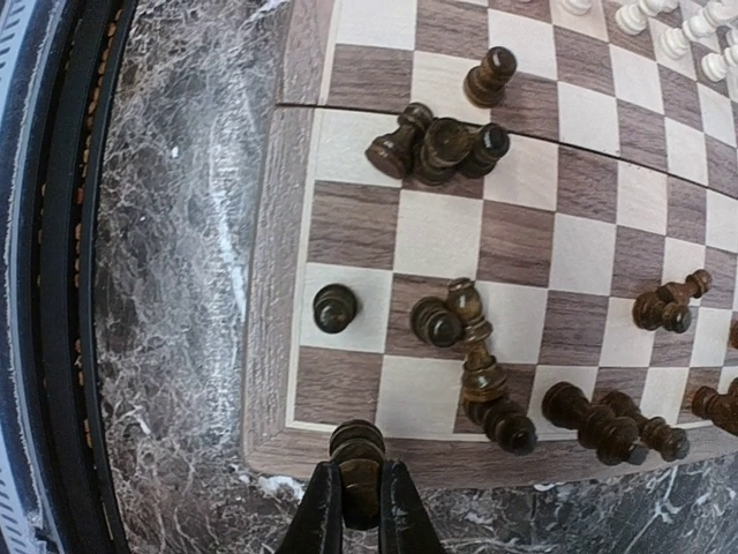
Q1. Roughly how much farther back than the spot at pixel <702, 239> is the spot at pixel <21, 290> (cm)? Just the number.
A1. 2.2

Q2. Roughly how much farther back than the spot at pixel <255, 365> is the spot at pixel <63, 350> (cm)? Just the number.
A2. 2.4

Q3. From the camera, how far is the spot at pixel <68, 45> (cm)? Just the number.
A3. 15.7

